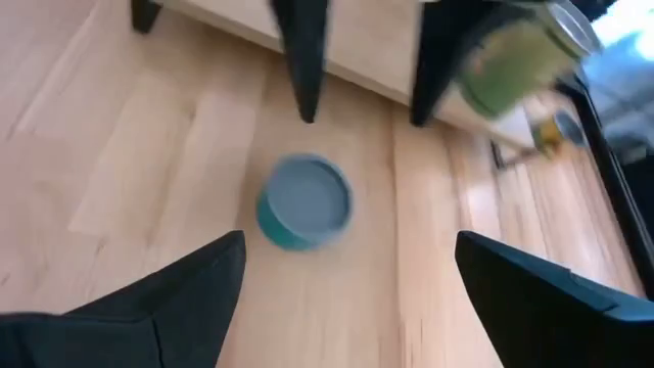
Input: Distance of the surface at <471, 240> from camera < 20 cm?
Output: yes
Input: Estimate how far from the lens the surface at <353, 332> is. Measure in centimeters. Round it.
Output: It's 24 cm away.
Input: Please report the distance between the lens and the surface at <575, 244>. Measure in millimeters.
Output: Somewhere near 403 mm.
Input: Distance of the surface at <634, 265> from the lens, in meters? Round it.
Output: Depth: 0.44 m.
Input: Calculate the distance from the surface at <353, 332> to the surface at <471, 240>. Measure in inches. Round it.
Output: Around 7 in, point to point.
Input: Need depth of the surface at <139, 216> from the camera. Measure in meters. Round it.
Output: Roughly 0.21 m.
